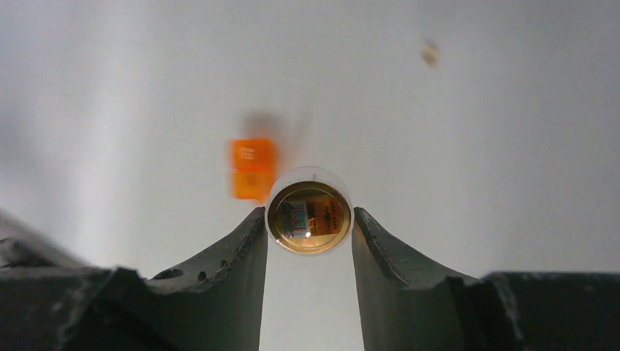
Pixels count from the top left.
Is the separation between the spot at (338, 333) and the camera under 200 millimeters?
no
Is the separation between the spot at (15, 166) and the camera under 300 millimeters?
no
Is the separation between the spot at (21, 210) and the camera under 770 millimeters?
yes
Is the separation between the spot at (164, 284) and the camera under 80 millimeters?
yes
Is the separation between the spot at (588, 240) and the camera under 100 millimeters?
no
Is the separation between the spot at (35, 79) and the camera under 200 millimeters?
no
